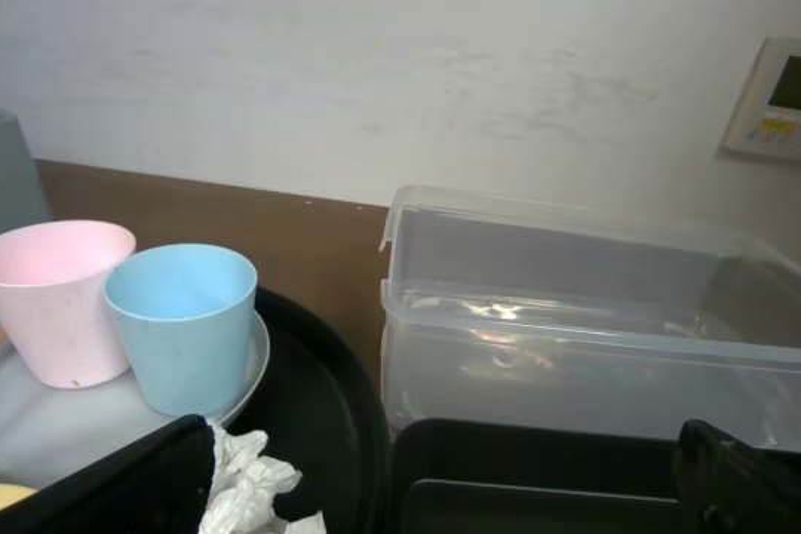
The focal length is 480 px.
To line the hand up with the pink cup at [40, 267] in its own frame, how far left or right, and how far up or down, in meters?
left by 0.246 meters, down by 0.051 meters

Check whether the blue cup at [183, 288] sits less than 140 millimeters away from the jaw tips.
no

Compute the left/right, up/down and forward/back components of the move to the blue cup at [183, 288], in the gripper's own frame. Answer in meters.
left by 0.162 meters, down by 0.066 meters, forward by 0.192 meters

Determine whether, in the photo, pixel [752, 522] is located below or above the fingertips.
below

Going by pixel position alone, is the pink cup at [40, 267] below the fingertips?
no

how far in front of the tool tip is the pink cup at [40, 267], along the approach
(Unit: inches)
around 7.5 inches

